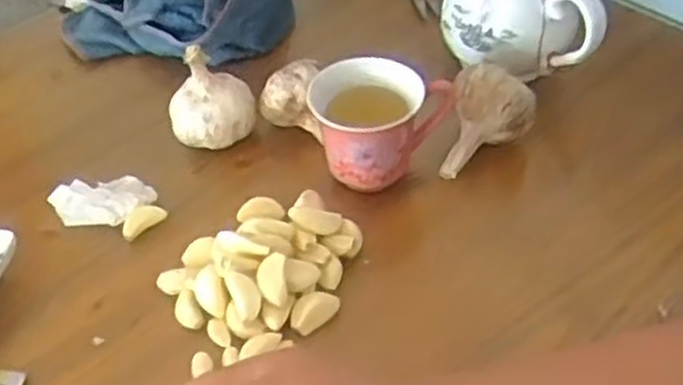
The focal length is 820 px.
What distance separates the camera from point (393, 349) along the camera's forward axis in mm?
475

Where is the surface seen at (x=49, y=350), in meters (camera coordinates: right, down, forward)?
(-0.174, 0.094, 0.485)

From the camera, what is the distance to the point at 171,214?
55.1cm

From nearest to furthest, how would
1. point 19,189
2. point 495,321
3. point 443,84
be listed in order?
point 495,321 → point 443,84 → point 19,189

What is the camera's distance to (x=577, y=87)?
2.039 ft

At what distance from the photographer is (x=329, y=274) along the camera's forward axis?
49.7 centimetres

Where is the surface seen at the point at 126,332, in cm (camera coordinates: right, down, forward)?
(-13.0, 8.4, 49.4)

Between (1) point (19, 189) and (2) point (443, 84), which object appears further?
(1) point (19, 189)

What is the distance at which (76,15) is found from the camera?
71.2cm

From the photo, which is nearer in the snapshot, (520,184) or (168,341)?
(168,341)

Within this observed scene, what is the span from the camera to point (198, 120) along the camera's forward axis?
0.569 meters

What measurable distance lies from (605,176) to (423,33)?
22.6cm

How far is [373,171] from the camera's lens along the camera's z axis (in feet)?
1.749

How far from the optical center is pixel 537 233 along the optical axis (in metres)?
0.527

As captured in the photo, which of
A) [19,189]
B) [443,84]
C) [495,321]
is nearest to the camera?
[495,321]

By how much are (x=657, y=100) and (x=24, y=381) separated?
473 mm

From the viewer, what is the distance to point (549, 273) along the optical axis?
503mm

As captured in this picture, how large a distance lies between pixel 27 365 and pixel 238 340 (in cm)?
12.5

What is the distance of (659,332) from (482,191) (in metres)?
0.166

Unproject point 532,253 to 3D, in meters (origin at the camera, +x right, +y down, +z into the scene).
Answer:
(0.119, 0.038, 0.516)

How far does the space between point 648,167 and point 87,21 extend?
46.6 cm

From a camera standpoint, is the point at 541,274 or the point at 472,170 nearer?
the point at 541,274

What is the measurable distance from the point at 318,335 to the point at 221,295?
6.1cm
